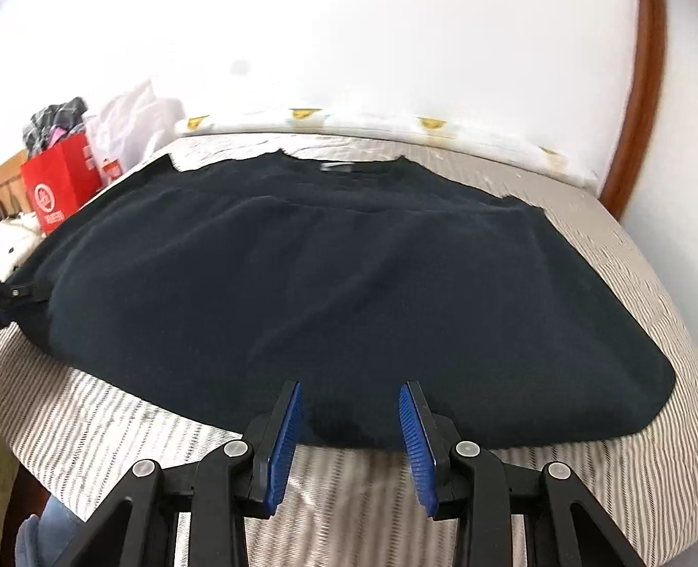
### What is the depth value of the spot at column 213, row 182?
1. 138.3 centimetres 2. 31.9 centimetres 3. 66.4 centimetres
2.

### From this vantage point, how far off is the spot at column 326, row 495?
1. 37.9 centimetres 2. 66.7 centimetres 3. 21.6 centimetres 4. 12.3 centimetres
4.

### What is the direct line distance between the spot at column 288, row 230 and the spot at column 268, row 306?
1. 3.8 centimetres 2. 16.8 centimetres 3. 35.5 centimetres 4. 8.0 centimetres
4.

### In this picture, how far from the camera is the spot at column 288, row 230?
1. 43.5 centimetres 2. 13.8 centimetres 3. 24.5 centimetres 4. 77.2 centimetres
3.

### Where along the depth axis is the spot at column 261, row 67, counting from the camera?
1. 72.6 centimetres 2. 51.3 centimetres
2.

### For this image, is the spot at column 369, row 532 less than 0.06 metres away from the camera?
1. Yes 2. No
2.

